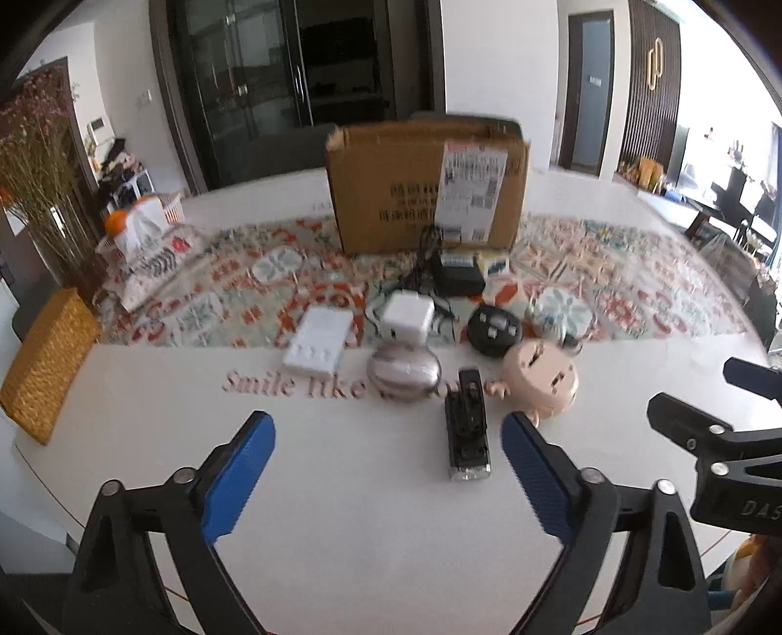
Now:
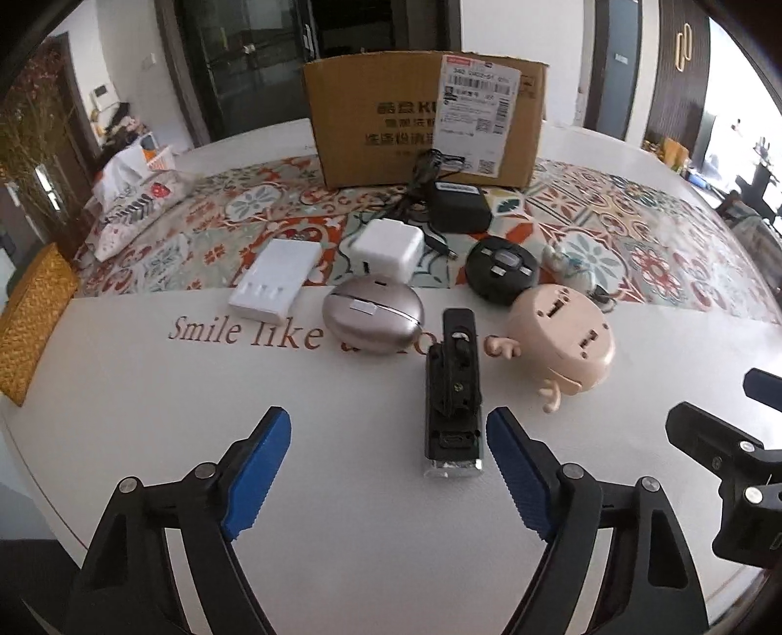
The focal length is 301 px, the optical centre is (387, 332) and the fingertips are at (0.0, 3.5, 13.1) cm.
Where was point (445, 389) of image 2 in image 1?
[464, 420]
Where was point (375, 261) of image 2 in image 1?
[400, 329]
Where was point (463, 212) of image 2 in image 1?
[462, 282]
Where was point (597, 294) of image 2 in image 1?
[567, 340]
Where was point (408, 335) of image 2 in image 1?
[432, 386]
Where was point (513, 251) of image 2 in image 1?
[502, 315]
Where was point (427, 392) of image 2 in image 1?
[448, 423]
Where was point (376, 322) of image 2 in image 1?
[409, 377]
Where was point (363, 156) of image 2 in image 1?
[377, 229]
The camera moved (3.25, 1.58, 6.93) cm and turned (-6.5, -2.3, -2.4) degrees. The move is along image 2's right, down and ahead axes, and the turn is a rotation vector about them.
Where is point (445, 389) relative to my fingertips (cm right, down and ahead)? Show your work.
In image 1: (464, 420)
Lens distortion: too large to triangulate
Depth by eye ≈ 13.7 cm
Right of the camera = (x - centre x) · depth / focal length = (445 - 387) · 13.7 / 301 = 2.6 cm
Down from the camera = (y - centre y) · depth / focal length = (389 - 332) · 13.7 / 301 = 2.6 cm
Offset = (right, down, depth) - fingertips = (2.6, 2.6, 13.7) - (0.0, 3.5, 13.1) = (2.6, -0.9, 0.6) cm
If I closed now, would that point be between the fingertips? maybe
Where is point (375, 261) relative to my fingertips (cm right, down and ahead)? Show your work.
In image 1: (400, 329)
Lens distortion: small
Without the rotation = (400, 329) rotated by (6.5, 2.3, 2.4) degrees = (413, 295)
Shift in x = 413 - 375 = 38 px
Pixels from centre = 413 - 387 = 26 px
Depth = (focal length · move right - pixels from centre · move ahead) / shift = (301 · 3.25 - 26 · 6.93) / 38 = (978.25 - 180.18) / 38 = 798.07 / 38 = 21.0 cm
Right of the camera = (x - centre x) · depth / focal length = (375 - 387) · 21.0 / 301 = -0.8 cm
Down from the camera = (y - centre y) · depth / focal length = (261 - 332) · 21.0 / 301 = -5.0 cm
Offset = (right, down, depth) - fingertips = (-0.8, -5.0, 21.0) - (0.0, 3.5, 13.1) = (-0.8, -8.5, 7.9) cm
If I closed now, would that point be between the fingertips? no
